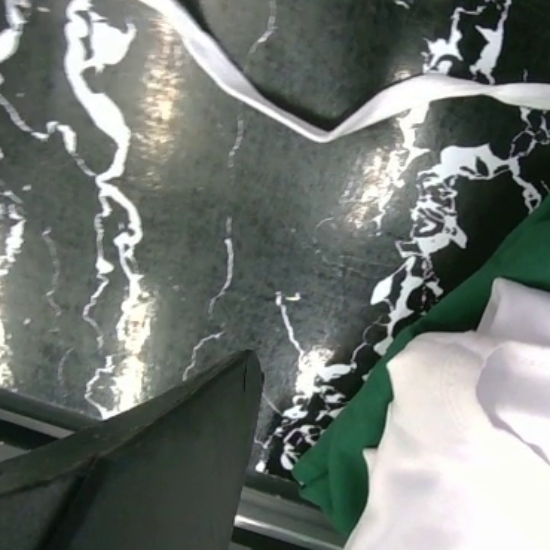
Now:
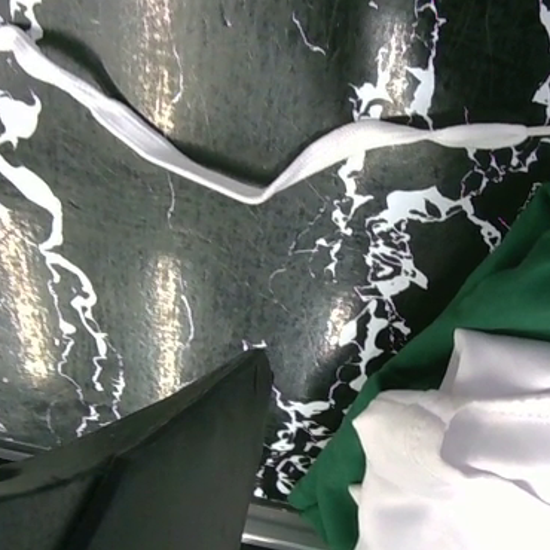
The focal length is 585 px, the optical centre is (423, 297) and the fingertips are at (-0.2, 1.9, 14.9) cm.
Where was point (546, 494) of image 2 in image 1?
out of view
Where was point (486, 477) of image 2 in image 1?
[507, 435]
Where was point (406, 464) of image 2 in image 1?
[436, 407]
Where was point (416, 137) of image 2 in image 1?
[479, 90]
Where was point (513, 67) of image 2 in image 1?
out of view
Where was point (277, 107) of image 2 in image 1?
[355, 55]
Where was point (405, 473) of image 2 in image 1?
[432, 420]
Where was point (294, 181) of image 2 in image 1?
[360, 126]
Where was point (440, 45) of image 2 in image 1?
[512, 9]
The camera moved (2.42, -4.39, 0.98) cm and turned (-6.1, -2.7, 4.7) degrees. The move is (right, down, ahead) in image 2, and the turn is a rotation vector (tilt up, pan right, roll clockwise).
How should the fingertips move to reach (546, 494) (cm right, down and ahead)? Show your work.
Same point in image 1: out of view, so can't triangulate
Estimated depth ≈ 24.4 cm
Right of the camera = (x - centre x) · depth / focal length = (546 - 423) · 24.4 / 585 = 5.1 cm
Down from the camera = (y - centre y) · depth / focal length = (494 - 297) · 24.4 / 585 = 8.2 cm
Offset = (right, down, depth) - fingertips = (5.1, 8.2, 24.4) - (-0.2, 1.9, 14.9) = (5.3, 6.3, 9.5) cm
Would closing now pinch that exact spot? no
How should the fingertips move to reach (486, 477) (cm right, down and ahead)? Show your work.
Same point in image 1: (507, 435)
Lens distortion: small
With the camera's turn undone = (507, 435) rotated by (6.1, 2.7, -4.7) degrees = (542, 363)
Shift in y = 363 - 477 = -114 px
Pixels from centre = 363 - 297 = 66 px
Depth = (focal length · move down - pixels from centre · move ahead) / shift = (585 · (-4.39) - 66 · 0.98) / (-114) = (-2568.15 - 64.68) / (-114) = -2632.83 / (-114) = 23.1 cm
Right of the camera = (x - centre x) · depth / focal length = (486 - 423) · 23.1 / 585 = 2.5 cm
Down from the camera = (y - centre y) · depth / focal length = (477 - 297) · 23.1 / 585 = 7.1 cm
Offset = (right, down, depth) - fingertips = (2.5, 7.1, 23.1) - (-0.2, 1.9, 14.9) = (2.7, 5.2, 8.2) cm
Would closing now pinch that exact spot? no
